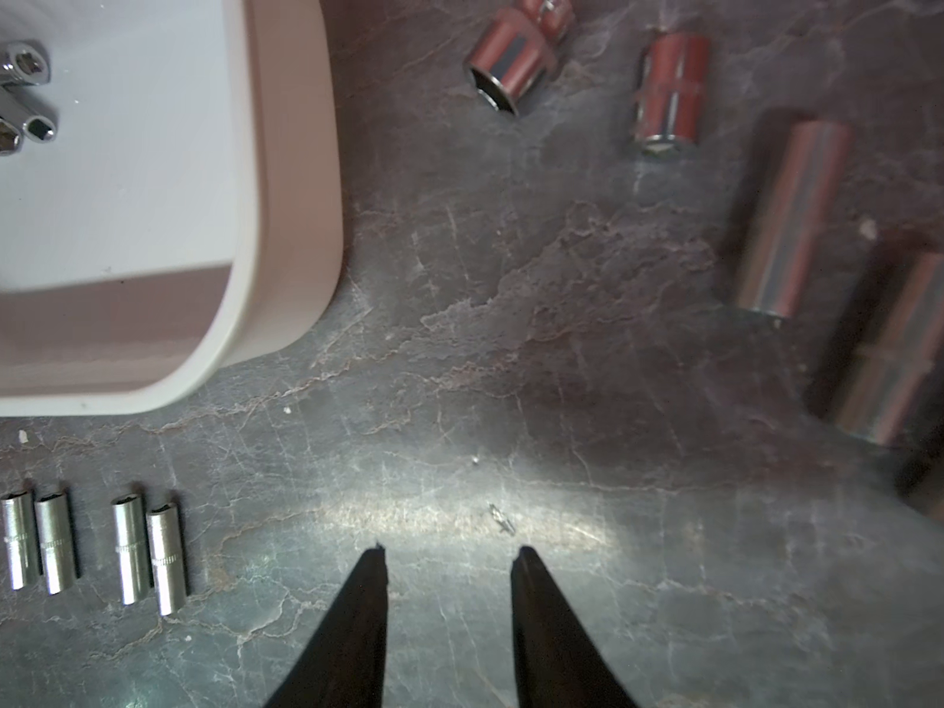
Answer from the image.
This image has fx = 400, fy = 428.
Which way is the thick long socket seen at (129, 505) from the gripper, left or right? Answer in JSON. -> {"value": "left"}
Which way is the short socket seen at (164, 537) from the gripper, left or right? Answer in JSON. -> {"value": "left"}
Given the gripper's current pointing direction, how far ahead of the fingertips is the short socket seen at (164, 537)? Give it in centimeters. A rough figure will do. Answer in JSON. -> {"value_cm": 6}
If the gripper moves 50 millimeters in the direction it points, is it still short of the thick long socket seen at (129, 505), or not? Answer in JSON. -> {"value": true}
